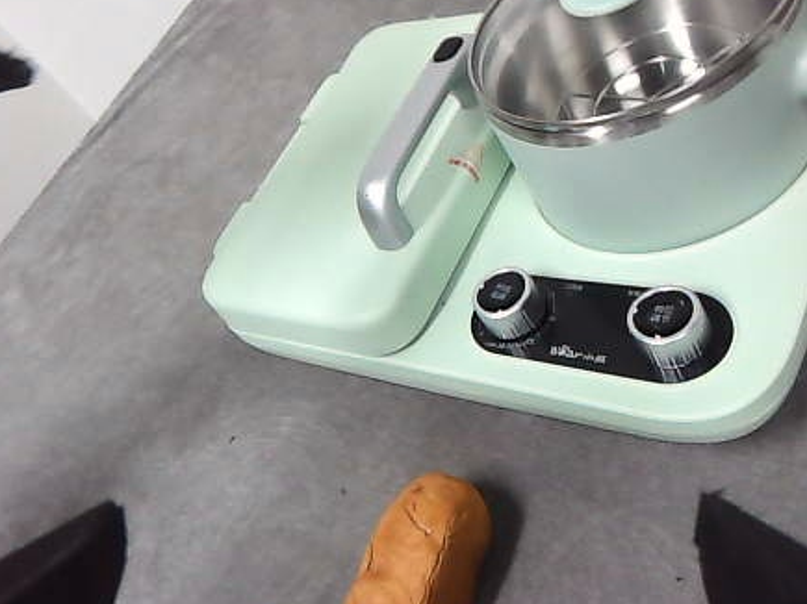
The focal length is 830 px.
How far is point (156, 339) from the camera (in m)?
0.675
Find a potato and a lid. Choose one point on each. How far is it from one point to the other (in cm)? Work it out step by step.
Potato: pixel (409, 597), depth ~ 38.4 cm
Lid: pixel (631, 23), depth ~ 38.9 cm
Offset in the image plane ~ 28.5 cm
Depth offset = 38.9 - 38.4 = 0.5 cm
Distance = sqrt(offset in the image plane**2 + depth offset**2) = sqrt(28.5**2 + 0.5**2) = 28.5 cm
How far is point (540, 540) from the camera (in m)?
0.419
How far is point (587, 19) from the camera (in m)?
0.399
